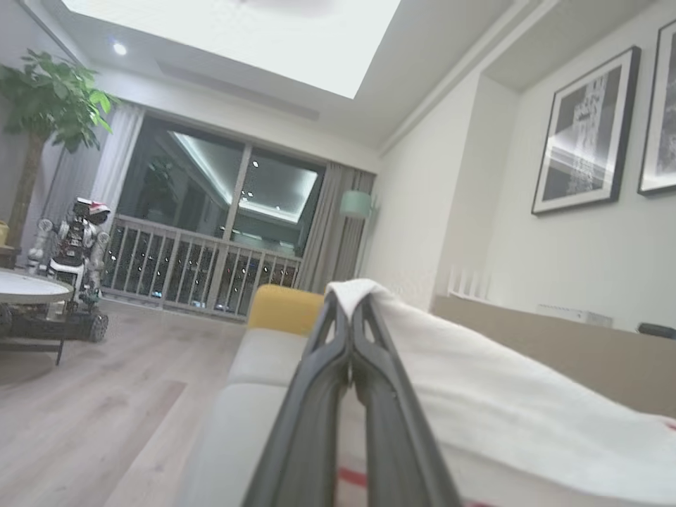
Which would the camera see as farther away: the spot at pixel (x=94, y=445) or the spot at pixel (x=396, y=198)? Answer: the spot at pixel (x=396, y=198)
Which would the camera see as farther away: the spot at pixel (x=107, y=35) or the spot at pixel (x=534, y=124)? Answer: the spot at pixel (x=107, y=35)
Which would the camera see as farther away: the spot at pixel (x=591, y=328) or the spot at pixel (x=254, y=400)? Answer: the spot at pixel (x=254, y=400)
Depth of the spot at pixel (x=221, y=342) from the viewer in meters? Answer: 3.27 m
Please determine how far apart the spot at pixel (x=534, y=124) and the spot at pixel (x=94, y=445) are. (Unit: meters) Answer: 2.49 m
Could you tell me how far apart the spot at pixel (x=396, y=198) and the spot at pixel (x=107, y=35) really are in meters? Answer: 2.80 m
